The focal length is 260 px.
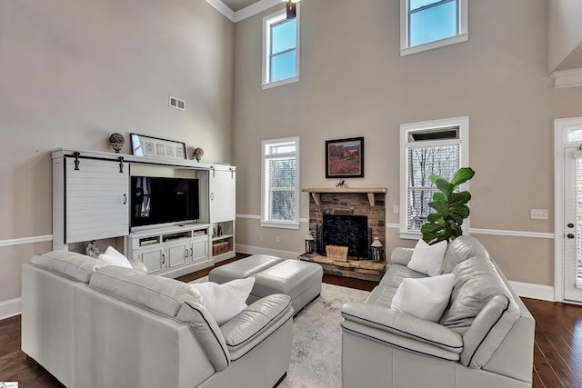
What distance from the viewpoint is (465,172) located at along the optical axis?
3512 mm

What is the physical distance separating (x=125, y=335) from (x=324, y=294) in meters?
2.76

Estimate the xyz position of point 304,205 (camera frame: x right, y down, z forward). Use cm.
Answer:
(27, 24, 538)

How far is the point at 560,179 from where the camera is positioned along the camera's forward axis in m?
3.46

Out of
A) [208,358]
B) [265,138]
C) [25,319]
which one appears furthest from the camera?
[265,138]

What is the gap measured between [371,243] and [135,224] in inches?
155

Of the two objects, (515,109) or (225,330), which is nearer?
(225,330)

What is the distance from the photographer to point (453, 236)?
11.3ft

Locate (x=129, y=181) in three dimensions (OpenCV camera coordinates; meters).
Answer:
(-2.40, -0.19, 3.94)

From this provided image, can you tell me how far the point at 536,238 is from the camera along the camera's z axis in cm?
362

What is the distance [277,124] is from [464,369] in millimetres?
5076

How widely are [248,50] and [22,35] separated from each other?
3.97 meters

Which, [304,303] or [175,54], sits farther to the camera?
[175,54]

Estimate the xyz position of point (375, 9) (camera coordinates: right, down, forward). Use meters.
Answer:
(1.48, -3.26, 4.67)

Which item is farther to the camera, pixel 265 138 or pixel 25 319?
pixel 265 138

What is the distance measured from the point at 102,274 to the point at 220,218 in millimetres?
3754

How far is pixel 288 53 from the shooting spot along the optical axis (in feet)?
18.9

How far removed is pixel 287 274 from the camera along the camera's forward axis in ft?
10.1

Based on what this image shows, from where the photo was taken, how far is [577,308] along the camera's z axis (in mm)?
3299

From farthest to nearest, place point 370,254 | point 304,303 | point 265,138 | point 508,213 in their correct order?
1. point 265,138
2. point 370,254
3. point 508,213
4. point 304,303

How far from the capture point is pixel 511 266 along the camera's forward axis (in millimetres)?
3771

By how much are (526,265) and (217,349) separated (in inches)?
171

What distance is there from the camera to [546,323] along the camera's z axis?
2947mm
